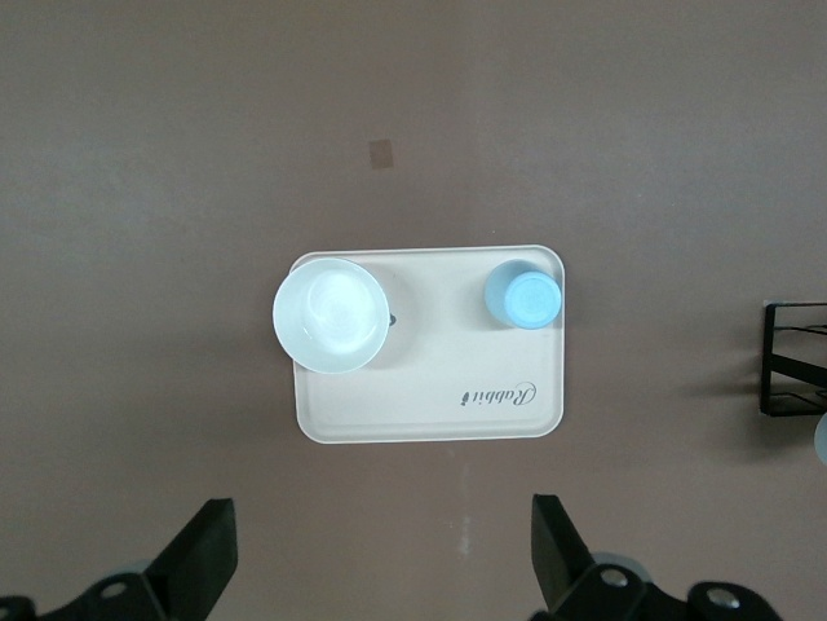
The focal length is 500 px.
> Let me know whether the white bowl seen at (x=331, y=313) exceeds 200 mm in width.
no
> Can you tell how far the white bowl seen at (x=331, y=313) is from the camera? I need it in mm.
551
